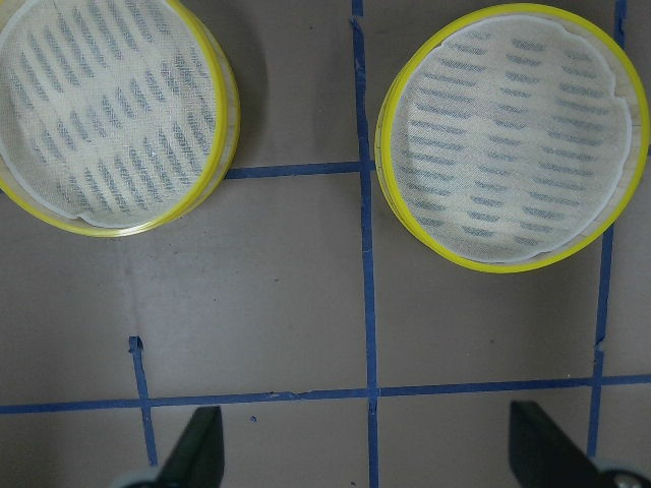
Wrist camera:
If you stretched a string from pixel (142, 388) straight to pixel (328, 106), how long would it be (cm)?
about 35.4 cm
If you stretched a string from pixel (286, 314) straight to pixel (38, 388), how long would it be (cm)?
about 28.4 cm
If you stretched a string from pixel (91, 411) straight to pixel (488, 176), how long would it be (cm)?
about 48.0 cm
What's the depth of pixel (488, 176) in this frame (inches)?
about 17.1 in
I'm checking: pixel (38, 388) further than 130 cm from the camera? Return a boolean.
false
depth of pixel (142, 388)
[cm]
about 50.9 cm
